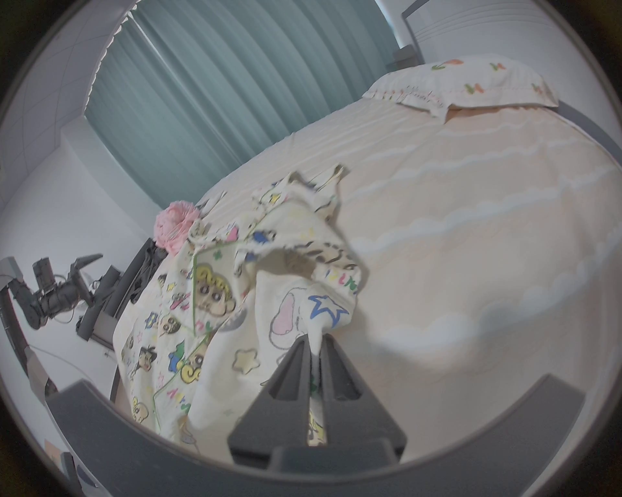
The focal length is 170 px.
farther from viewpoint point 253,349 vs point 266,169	Point 266,169
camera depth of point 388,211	14.1 cm
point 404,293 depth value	9.2 cm
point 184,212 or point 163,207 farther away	Point 163,207
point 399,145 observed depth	20.7 cm
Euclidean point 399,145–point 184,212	73.4 cm
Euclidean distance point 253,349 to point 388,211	16.0 cm
